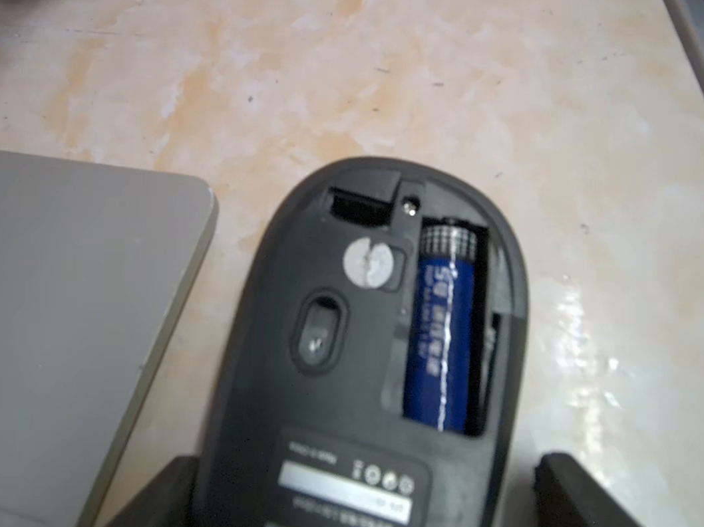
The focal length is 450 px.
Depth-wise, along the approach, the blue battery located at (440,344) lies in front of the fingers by nine millimetres.
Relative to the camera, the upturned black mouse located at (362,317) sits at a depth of ninety-three millimetres.
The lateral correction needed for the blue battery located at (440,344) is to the right.
